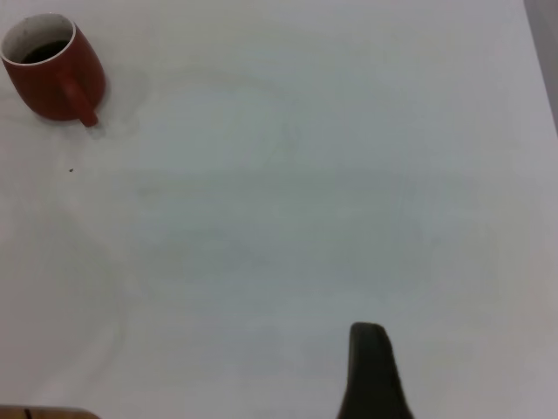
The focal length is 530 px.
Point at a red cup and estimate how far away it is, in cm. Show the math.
Position in the image: (52, 75)
Edges: (25, 19), (86, 125)
Span in pixels = √((86 - 25)² + (125 - 19)²) = 122 px
True span ≈ 12.7 cm
Distance from the camera = focal length · true span / span in pixels = 530 · 12.7 / 122 = 55.2 cm
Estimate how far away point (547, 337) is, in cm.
47.2
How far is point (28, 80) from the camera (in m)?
0.545
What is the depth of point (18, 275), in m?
0.519
